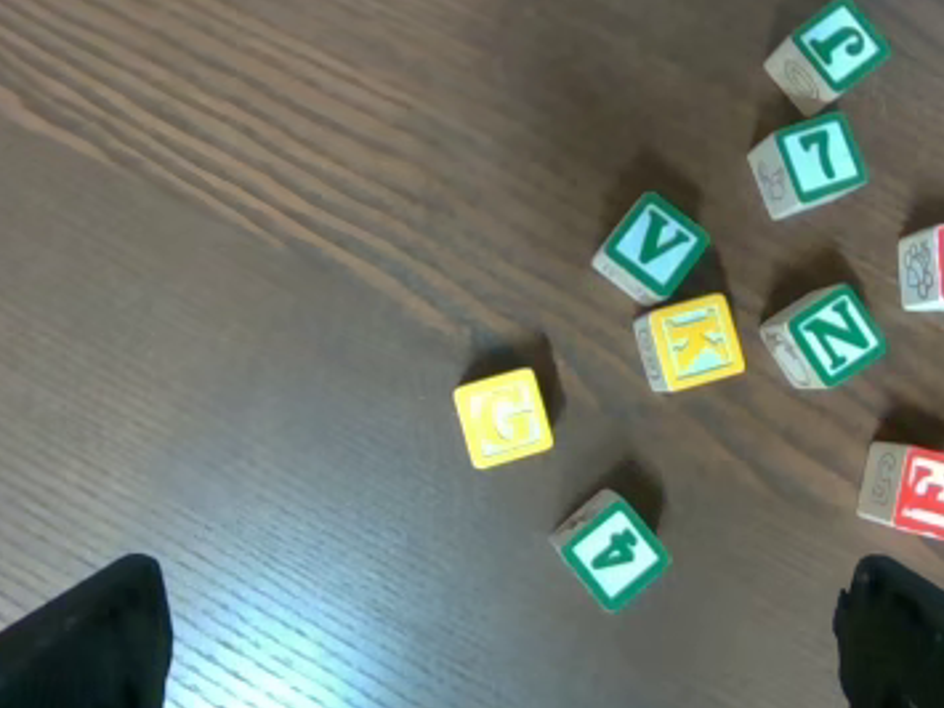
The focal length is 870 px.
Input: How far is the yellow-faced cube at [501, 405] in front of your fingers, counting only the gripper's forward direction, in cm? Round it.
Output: Close to 19 cm.
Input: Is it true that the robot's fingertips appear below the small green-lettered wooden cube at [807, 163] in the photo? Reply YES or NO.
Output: YES.
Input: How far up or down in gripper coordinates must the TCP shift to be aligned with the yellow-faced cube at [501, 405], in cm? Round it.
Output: Shift 10 cm down.
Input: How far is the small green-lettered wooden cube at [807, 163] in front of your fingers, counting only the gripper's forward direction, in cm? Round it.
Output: Close to 25 cm.
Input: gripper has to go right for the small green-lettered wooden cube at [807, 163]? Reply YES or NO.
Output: YES
